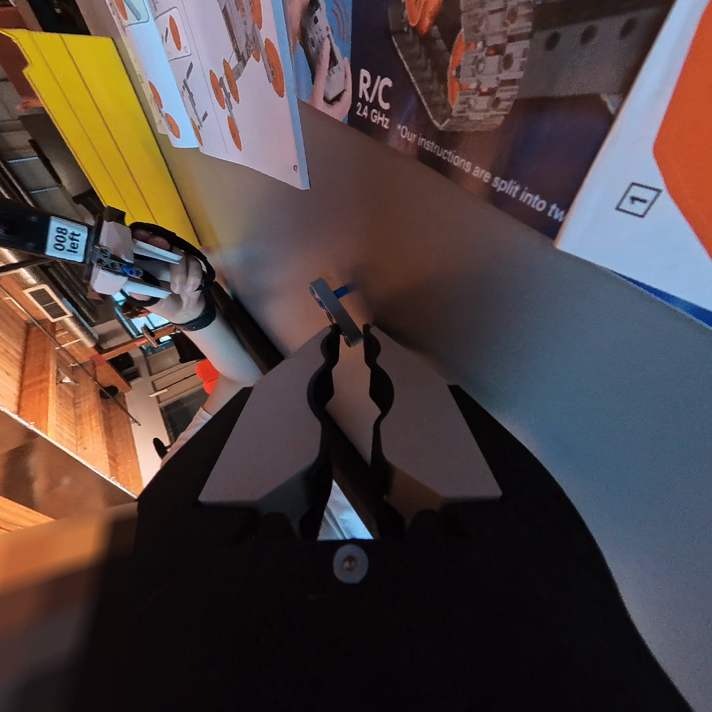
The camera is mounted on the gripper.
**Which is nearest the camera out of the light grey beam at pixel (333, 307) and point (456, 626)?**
point (456, 626)

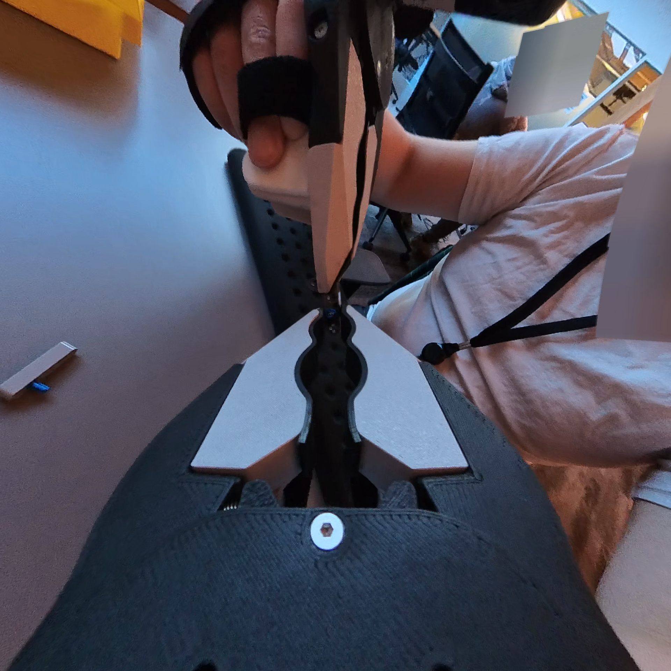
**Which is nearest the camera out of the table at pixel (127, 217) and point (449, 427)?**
point (449, 427)

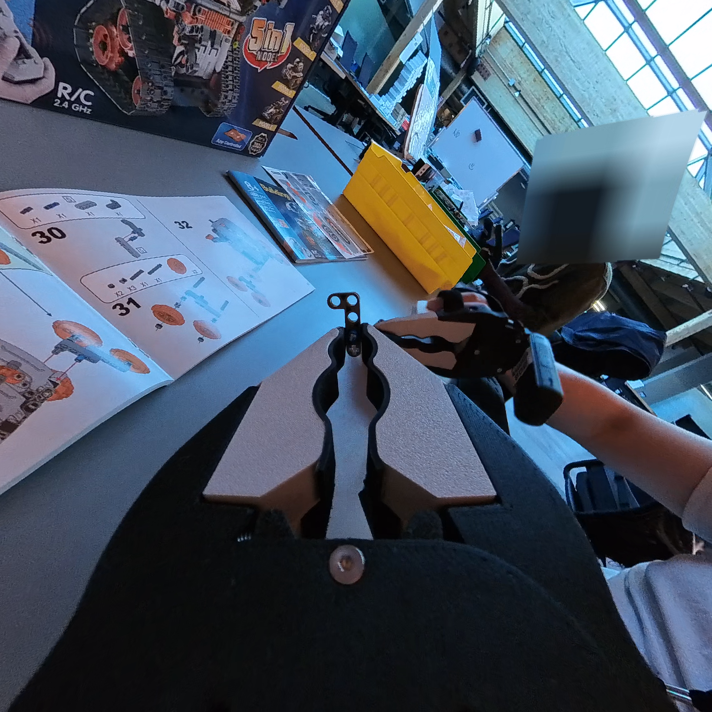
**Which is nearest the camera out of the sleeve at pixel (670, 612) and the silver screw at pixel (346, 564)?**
the silver screw

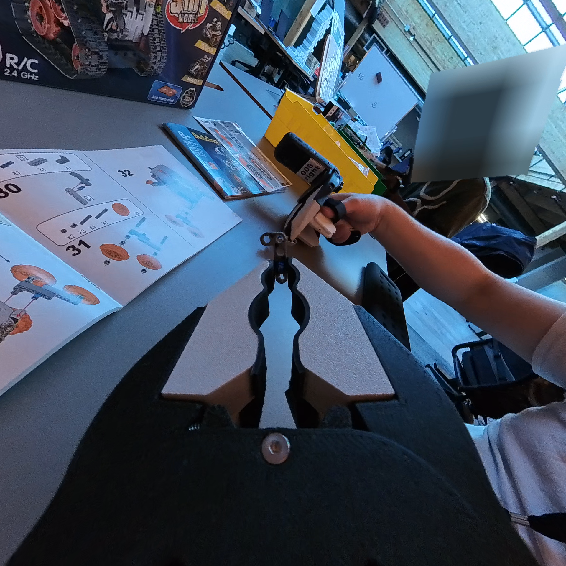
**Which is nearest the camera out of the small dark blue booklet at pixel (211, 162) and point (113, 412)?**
point (113, 412)

